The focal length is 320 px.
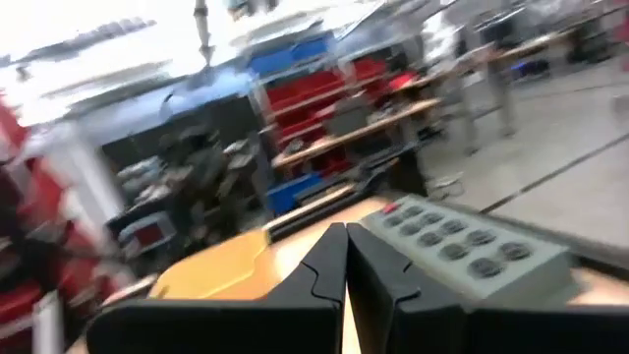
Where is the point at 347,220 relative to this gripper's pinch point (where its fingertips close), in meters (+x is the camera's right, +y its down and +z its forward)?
(0.059, 0.075, 0.610)

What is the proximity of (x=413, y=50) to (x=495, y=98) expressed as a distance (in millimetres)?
1426

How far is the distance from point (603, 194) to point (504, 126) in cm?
201.6

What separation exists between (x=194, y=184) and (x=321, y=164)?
3086 millimetres

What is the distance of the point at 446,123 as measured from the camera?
14.455ft

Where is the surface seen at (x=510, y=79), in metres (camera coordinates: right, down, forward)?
(3.131, -1.616, 5.110)

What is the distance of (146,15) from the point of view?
3.723 metres

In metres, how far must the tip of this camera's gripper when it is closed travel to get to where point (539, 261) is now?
0.298

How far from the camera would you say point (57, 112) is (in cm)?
364.5

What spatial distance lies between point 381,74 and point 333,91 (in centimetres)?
73.5

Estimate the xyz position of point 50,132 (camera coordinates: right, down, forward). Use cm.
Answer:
(-300.7, -53.1, 356.8)

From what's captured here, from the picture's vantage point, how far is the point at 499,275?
31.5 centimetres

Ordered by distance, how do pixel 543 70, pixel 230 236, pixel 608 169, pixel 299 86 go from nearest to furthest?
pixel 230 236
pixel 608 169
pixel 299 86
pixel 543 70

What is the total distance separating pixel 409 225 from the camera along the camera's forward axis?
488mm

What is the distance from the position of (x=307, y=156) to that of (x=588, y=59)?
16.015 ft

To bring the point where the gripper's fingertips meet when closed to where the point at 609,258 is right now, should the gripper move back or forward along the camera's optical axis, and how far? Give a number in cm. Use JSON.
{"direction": "forward", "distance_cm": 20.6}

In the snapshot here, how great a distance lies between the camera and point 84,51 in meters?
3.691

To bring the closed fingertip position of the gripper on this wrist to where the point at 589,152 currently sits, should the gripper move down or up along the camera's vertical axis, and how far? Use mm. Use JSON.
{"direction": "up", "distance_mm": 224}

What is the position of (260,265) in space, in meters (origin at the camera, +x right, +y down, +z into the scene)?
(-0.091, 0.142, 0.522)

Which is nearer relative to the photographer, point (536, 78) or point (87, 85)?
point (87, 85)

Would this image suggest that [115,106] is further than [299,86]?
Yes

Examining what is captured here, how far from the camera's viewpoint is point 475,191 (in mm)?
2579

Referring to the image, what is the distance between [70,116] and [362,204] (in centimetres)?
422.9

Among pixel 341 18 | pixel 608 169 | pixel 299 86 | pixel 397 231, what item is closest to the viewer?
pixel 397 231

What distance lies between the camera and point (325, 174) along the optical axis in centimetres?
364.1

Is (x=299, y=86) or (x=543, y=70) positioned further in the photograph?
(x=543, y=70)

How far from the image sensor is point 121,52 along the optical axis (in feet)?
12.431
